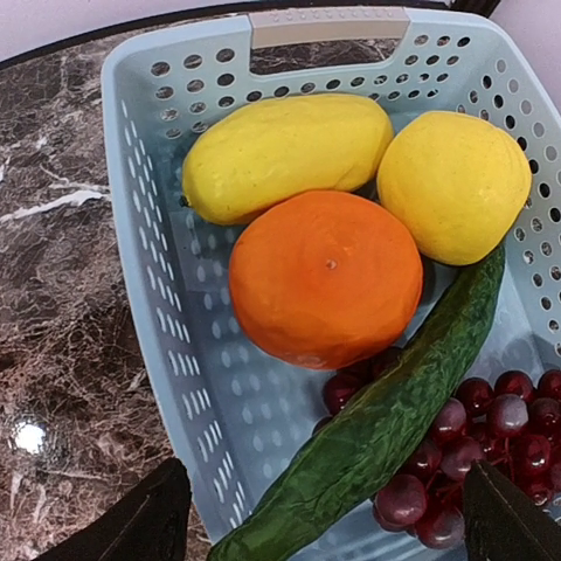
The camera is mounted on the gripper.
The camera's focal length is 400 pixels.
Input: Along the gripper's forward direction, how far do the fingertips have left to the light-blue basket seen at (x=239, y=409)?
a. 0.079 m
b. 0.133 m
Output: a.
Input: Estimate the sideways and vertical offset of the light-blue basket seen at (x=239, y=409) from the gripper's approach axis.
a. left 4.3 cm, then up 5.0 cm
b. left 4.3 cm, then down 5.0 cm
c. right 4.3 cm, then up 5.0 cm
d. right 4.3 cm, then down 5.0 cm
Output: b.
